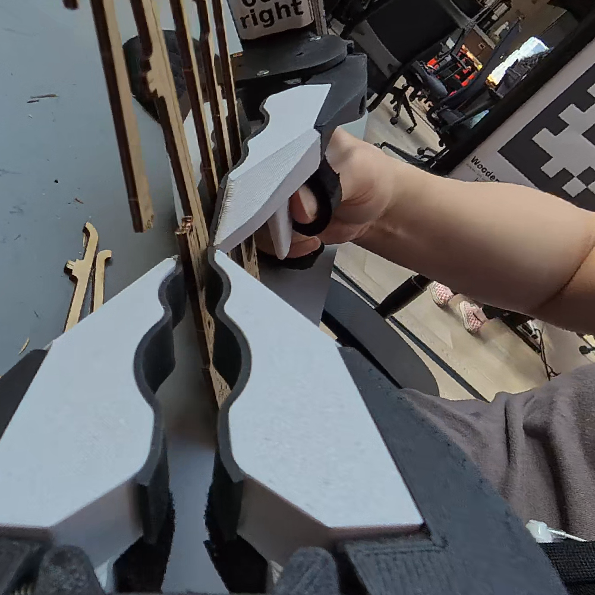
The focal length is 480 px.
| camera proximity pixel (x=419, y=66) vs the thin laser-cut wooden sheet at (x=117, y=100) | the thin laser-cut wooden sheet at (x=117, y=100) |
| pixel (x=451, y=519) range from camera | 70 millimetres |
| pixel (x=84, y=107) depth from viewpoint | 245 millimetres |
